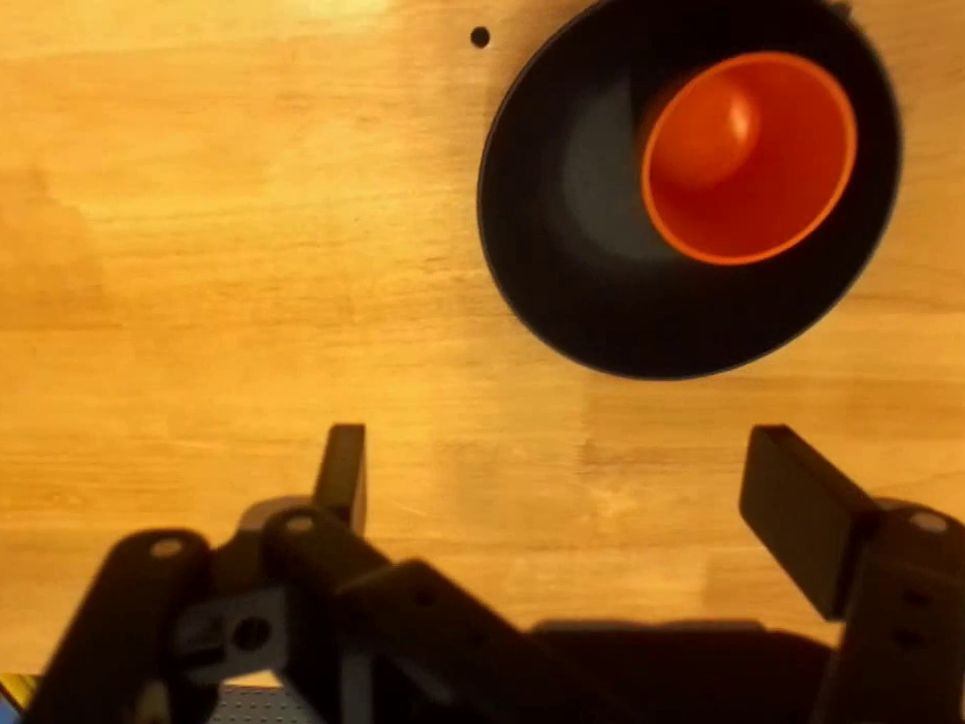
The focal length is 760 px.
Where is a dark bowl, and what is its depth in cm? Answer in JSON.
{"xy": [633, 320], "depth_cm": 38.8}
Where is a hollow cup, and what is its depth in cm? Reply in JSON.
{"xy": [773, 186], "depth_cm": 33.6}
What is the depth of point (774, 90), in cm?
31.9
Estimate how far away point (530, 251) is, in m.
0.380
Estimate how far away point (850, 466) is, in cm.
44.5
